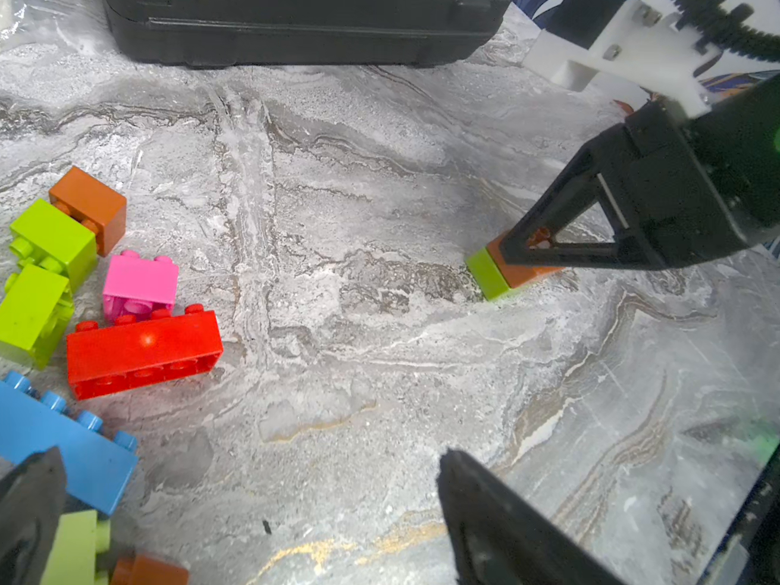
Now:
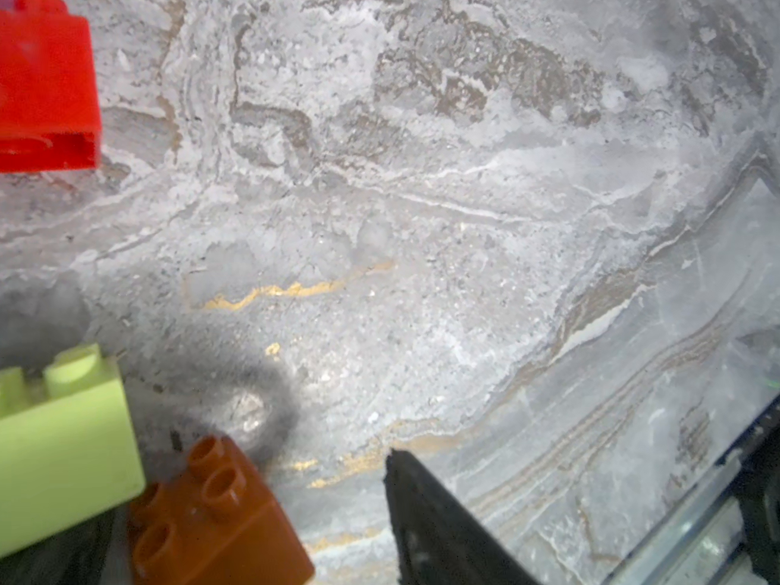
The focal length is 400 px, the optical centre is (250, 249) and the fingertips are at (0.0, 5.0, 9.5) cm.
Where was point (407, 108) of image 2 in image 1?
[362, 312]
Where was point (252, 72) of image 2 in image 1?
[275, 311]
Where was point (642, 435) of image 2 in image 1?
[624, 522]
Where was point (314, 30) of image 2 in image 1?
[302, 285]
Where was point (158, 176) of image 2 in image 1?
[238, 371]
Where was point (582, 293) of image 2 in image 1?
[520, 409]
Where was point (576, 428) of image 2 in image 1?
[556, 516]
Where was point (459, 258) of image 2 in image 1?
[419, 395]
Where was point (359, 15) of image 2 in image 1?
[324, 273]
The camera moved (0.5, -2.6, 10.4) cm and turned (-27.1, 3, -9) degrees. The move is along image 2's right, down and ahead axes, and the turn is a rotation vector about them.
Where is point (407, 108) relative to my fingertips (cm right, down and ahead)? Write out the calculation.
Match in image 1: (362, 312)
Lens distortion: small
With the camera's turn undone = (362, 312) rotated by (27.1, -3, 9) degrees = (346, 135)
Shift in x = 346 - 407 = -61 px
Pixels from centre = 346 - 250 = 96 px
Depth = (focal length · move right - pixels from centre · move ahead) / shift = (400 · 0.5 - 96 · 10.4) / (-61) = (200 - 998.4) / (-61) = -798.4 / (-61) = 13.1 cm
Right of the camera ≈ 5.1 cm
Down from the camera ≈ -4.3 cm
Offset = (right, down, depth) - fingertips = (5.1, -4.3, 13.1) - (0.0, 5.0, 9.5) = (5.1, -9.3, 3.6) cm
Between the fingers? no
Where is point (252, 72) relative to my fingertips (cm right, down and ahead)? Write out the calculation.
Match in image 1: (275, 311)
Lens distortion: small, but non-square pixels can throw off triangulation
Depth ≈ 11.4 cm
Right of the camera ≈ 0.1 cm
Down from the camera ≈ -4.7 cm
Offset = (right, down, depth) - fingertips = (0.1, -4.7, 11.4) - (0.0, 5.0, 9.5) = (0.1, -9.7, 1.9) cm
Between the fingers? no
